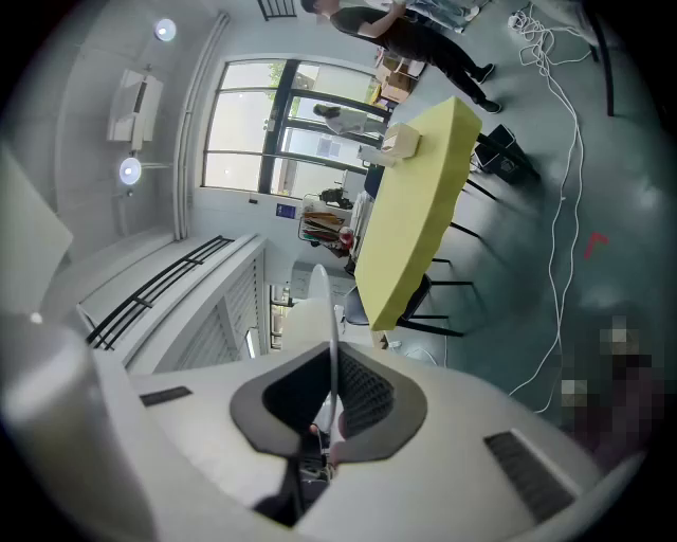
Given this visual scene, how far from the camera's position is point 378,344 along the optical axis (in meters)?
2.348

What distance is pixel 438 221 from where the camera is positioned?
0.532 meters

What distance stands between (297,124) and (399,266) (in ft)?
13.275

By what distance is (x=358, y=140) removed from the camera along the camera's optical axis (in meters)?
3.049

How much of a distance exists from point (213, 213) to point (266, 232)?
1535mm

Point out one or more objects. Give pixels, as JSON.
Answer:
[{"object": "plate", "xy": [331, 317]}]

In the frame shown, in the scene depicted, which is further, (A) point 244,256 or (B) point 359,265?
(A) point 244,256

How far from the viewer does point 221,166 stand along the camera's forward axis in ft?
10.187

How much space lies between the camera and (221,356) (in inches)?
100.59

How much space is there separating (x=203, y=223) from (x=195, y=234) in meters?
0.472

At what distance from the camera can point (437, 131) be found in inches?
18.06

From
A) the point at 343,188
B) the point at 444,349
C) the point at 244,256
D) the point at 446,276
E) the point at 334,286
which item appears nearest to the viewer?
the point at 444,349

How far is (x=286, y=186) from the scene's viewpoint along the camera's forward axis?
11.514 ft

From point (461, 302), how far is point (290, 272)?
3906 millimetres

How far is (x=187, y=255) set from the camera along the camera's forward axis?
2.530 meters

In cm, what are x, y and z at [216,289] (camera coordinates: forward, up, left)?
(188.8, -29.8, 165.4)

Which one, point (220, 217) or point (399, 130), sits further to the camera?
point (220, 217)

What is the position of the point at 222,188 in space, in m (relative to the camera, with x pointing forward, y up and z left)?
(3.197, 1.935, 2.791)
